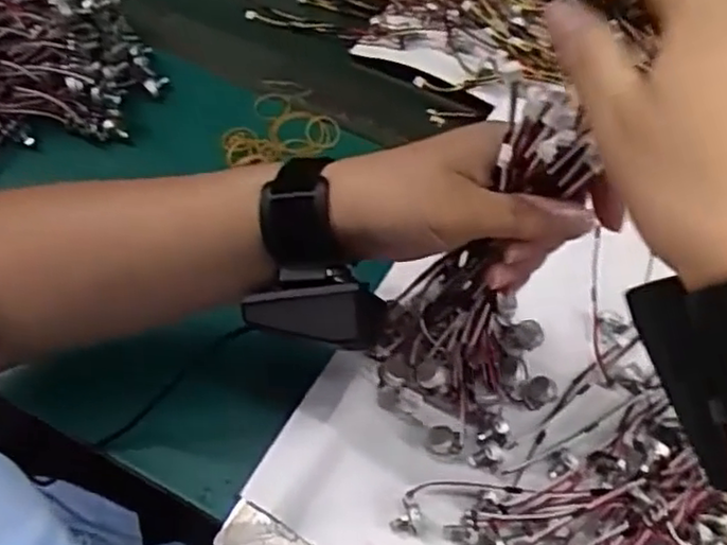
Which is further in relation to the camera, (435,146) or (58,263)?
(58,263)

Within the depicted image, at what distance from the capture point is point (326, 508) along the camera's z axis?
1.406ft

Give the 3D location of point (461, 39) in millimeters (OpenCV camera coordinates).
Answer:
(81, -191, 602)

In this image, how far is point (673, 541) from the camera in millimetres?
408

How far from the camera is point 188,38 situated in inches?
25.04

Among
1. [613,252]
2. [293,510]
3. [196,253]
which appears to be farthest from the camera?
[613,252]

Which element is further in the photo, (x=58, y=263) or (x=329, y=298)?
(x=58, y=263)

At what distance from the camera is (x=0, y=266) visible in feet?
1.238

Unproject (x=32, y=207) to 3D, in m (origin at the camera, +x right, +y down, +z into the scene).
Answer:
(-0.172, -0.034, 0.379)

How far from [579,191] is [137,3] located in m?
0.481

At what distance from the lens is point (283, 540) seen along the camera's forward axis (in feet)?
1.363

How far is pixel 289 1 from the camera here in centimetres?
65.9

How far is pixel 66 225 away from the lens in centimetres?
37.8

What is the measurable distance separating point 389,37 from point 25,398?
39.4cm

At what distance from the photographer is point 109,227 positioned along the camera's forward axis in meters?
0.380

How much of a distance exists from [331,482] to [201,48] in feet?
1.284

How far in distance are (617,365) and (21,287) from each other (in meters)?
0.364

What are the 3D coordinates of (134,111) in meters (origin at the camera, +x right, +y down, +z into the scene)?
(-0.186, -0.130, 0.592)

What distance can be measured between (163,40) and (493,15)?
28.0 centimetres

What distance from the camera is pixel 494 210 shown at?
0.317 meters

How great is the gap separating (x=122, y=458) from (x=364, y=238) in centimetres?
23.0

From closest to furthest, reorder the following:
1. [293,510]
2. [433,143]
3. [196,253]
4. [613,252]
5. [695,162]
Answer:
1. [695,162]
2. [433,143]
3. [196,253]
4. [293,510]
5. [613,252]

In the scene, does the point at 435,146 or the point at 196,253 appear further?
the point at 196,253
